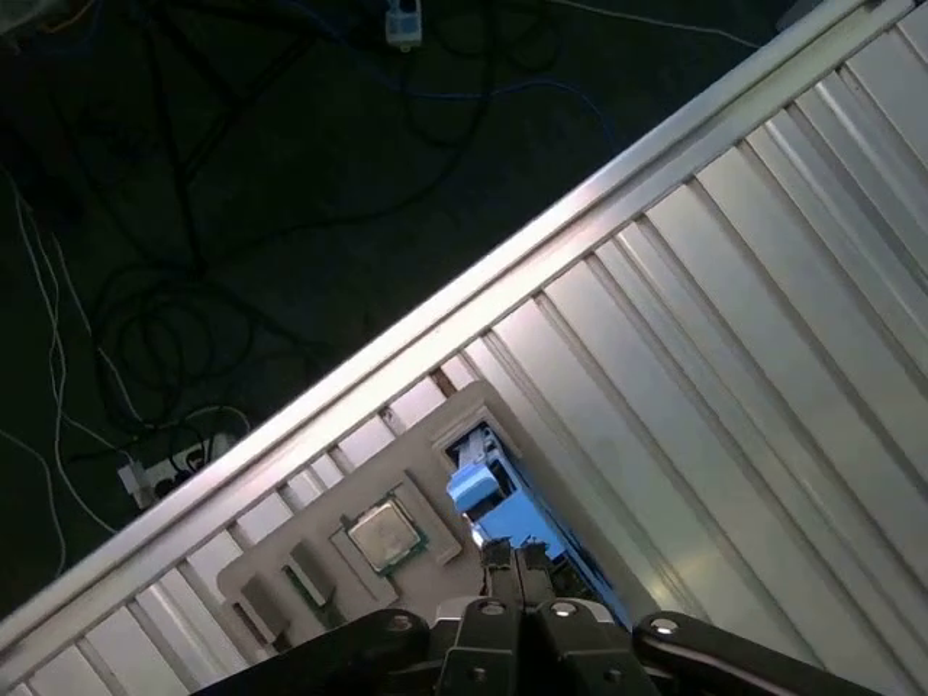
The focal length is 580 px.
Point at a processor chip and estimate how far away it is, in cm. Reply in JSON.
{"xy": [382, 535], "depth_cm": 33.2}
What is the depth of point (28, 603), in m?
0.351
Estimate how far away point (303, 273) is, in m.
1.166
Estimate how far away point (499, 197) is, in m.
1.165
